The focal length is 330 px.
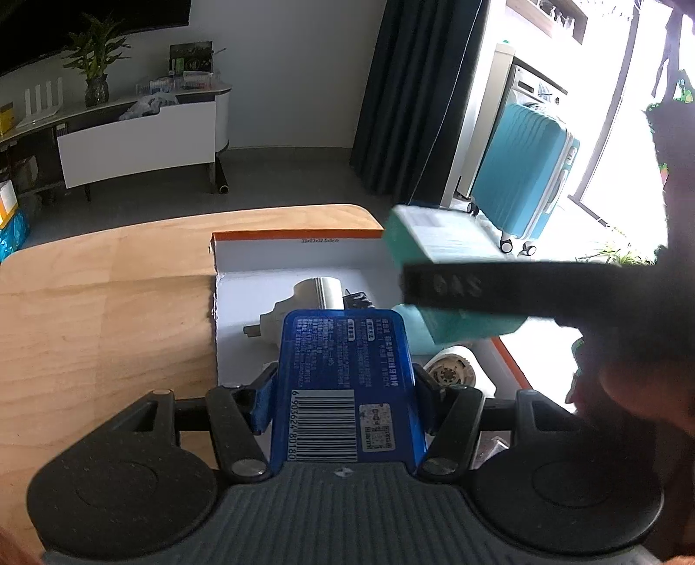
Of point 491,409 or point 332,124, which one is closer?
point 491,409

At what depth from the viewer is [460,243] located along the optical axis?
0.631ft

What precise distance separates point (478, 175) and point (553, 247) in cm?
56.1

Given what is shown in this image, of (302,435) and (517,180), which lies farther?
(517,180)

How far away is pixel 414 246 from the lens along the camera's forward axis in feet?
0.62

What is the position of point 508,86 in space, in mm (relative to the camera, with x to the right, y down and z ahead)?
(769, -995, 1149)

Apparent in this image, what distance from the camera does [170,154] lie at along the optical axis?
35.84 inches

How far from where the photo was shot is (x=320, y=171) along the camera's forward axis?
146.8 cm

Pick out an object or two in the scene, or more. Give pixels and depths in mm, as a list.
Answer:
- teal suitcase [526,164]: 1057 mm
- blue box [343,348]: 132 mm
- dark curtain [408,108]: 1100 mm
- wooden table [109,304]: 256 mm
- low white cabinet [139,138]: 814 mm

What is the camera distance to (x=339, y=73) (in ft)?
4.17

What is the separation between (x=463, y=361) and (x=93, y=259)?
0.40 m

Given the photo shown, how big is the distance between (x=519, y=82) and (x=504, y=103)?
14.9 centimetres

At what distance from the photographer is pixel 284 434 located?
105mm

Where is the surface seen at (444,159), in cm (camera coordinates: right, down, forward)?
(37.9, -53.0, 112.8)

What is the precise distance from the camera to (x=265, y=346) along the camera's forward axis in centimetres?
25.8

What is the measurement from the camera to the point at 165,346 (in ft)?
0.79

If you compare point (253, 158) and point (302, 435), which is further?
point (253, 158)

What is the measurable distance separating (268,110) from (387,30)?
67.1cm
